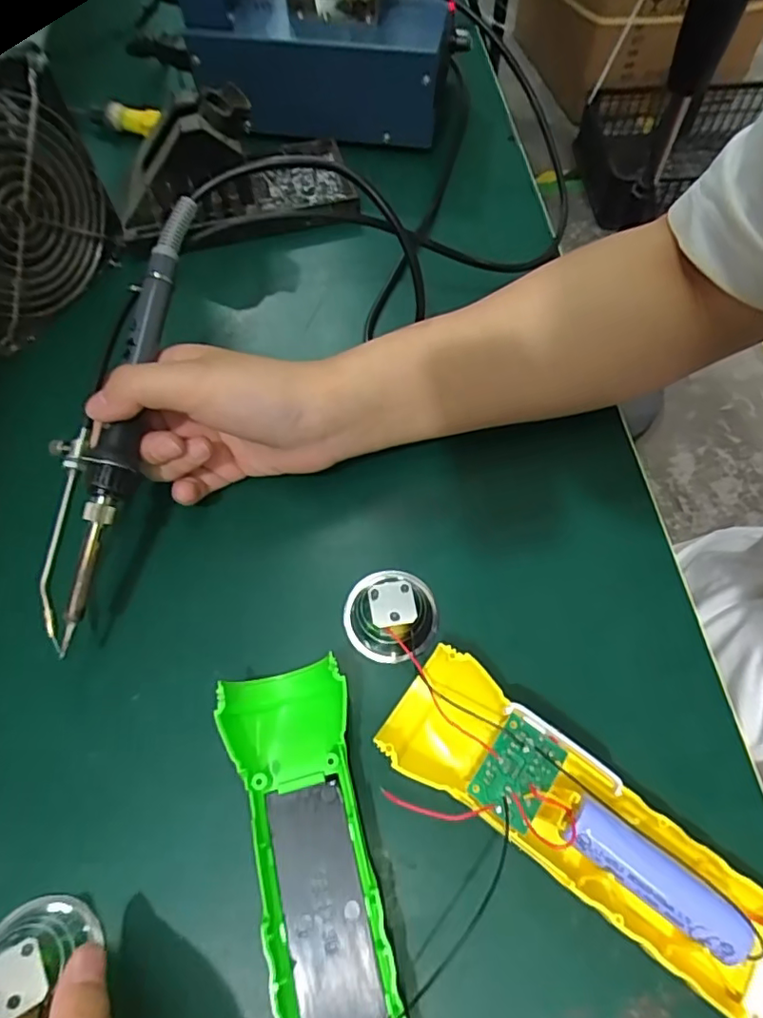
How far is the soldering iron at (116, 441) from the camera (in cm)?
27.1
